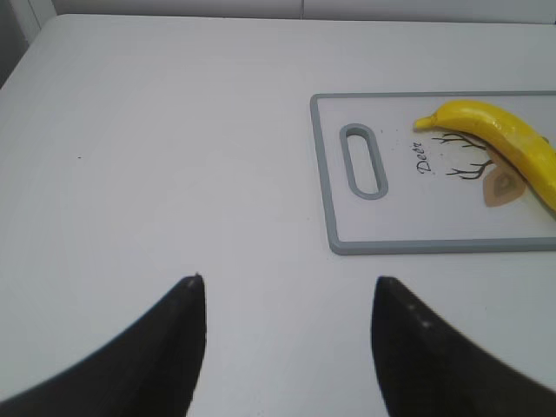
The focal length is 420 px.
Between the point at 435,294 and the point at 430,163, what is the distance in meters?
0.150

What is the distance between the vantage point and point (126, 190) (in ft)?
1.412

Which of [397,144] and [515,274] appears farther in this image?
[397,144]

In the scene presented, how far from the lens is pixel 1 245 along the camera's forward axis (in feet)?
1.269

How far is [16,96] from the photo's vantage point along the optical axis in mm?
521

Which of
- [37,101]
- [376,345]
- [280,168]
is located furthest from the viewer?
[37,101]

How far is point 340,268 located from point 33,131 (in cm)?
37.1

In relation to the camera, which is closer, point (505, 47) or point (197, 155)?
point (197, 155)

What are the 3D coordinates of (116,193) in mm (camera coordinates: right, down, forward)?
(-163, -3, 428)

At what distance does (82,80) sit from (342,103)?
32.8 centimetres

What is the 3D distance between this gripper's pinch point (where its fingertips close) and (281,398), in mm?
222

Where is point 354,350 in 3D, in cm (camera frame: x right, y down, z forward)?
(5.8, 12.0, 33.3)

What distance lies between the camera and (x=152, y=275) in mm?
370

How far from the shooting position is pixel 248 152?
468mm

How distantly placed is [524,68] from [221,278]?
49.4 cm

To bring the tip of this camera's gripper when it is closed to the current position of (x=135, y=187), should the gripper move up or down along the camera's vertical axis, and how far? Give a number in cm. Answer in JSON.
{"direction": "up", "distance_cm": 4.1}

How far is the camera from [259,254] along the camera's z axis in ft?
1.266

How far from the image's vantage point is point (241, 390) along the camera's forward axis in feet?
1.029

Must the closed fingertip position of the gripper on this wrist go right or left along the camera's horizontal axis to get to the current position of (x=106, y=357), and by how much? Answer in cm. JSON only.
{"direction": "left", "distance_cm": 3.3}

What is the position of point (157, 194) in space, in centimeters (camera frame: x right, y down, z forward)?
(-12.3, -0.2, 42.8)

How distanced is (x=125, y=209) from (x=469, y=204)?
33.6cm

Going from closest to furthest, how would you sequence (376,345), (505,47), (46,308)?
(376,345) → (46,308) → (505,47)

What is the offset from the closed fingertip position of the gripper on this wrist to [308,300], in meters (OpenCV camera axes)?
(0.022, 0.055, 0.239)

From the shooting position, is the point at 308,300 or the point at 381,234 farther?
the point at 381,234

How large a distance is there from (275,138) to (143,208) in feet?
0.538

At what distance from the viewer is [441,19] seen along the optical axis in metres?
0.666

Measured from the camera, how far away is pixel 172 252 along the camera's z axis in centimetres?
38.6
